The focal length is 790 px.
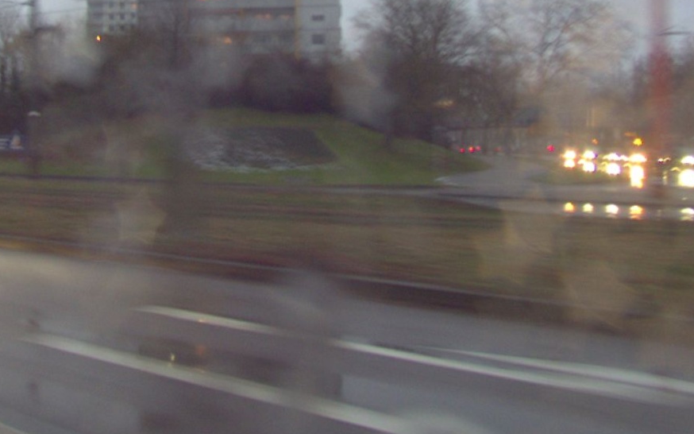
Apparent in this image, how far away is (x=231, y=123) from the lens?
181ft

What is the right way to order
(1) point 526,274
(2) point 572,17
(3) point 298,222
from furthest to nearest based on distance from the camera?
(2) point 572,17 > (3) point 298,222 > (1) point 526,274

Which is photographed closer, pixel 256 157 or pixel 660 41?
pixel 660 41

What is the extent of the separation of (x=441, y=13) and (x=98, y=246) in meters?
44.3

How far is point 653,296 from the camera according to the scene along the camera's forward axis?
24.6 ft

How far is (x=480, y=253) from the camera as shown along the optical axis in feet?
35.1

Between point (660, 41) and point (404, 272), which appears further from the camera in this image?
point (660, 41)

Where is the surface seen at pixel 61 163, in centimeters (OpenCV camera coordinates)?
(-1820, -317, 4871)

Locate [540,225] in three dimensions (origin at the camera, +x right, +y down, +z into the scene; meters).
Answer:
(3.81, 0.11, 17.53)

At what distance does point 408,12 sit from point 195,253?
43620 millimetres

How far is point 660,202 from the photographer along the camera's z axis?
98.9ft

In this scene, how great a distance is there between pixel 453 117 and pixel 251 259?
1757 inches

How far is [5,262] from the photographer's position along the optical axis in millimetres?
9741

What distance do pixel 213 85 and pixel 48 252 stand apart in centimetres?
4942

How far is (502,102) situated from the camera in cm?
7803

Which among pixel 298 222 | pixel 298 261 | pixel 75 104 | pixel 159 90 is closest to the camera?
pixel 298 261

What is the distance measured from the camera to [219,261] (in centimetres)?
891

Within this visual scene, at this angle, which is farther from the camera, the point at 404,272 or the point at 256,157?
the point at 256,157

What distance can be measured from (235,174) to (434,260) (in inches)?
1421

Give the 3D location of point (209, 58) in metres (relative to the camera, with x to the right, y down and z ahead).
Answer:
(-10.89, -12.29, 62.31)

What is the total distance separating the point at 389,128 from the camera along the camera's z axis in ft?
175

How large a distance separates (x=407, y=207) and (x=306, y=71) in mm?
41605

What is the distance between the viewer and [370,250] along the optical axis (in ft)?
34.9
